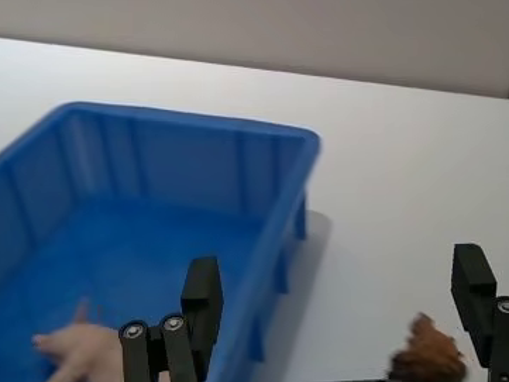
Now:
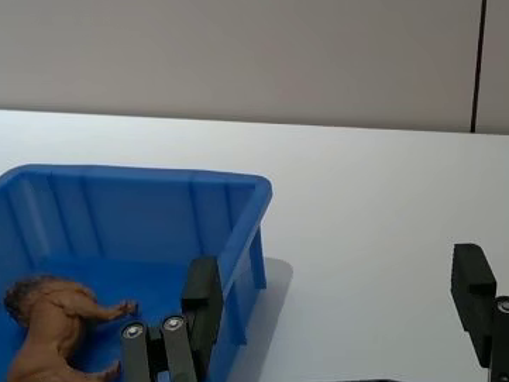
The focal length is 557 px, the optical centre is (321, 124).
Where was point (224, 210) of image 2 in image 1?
[271, 162]
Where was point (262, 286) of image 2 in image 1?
[304, 238]
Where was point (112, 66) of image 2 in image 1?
[155, 6]
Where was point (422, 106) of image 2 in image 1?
[467, 70]
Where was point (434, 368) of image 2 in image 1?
hidden
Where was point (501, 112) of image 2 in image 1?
out of view
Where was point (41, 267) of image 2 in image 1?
[85, 203]
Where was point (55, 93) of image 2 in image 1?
[97, 29]
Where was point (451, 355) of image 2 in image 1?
hidden
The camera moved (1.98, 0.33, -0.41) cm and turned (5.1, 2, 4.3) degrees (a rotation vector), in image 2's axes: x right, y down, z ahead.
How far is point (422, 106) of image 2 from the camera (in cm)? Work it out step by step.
Match in image 1: (467, 70)
Lens distortion: small
Corrected for the turn = (467, 70) rotated by (-5.1, -2, -4.3) degrees = (443, 110)
Disparity in x = 443 - 422 = 21 px
Pixels from centre = 443 - 321 = 122 px
Depth = (focal length · move right - pixels from centre · move ahead) / disparity = (557 · 1.98 - 122 · (-0.41)) / 21 = (1102.86 - (-50.02)) / 21 = 1152.88 / 21 = 54.9 cm
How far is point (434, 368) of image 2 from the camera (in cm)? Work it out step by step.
Match in image 1: hidden, so can't triangulate
Estimated depth ≈ 29.9 cm
